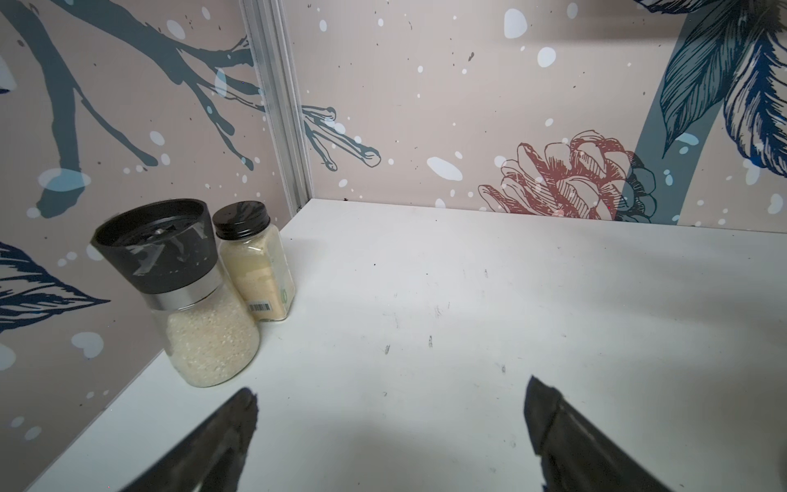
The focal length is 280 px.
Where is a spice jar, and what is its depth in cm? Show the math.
Pixel: (255, 263)
Edges: (237, 202), (271, 321)
Apparent size = √((271 − 237)² + (321 − 202)²) = 124 px
True size ≈ 11.0 cm
Distance = focal length × true size ÷ apparent size = 280 × 11.0 ÷ 124 = 24.8 cm
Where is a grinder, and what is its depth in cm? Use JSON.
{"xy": [187, 298], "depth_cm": 18.9}
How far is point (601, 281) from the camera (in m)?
0.309
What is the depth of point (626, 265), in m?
0.330
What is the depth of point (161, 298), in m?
0.181
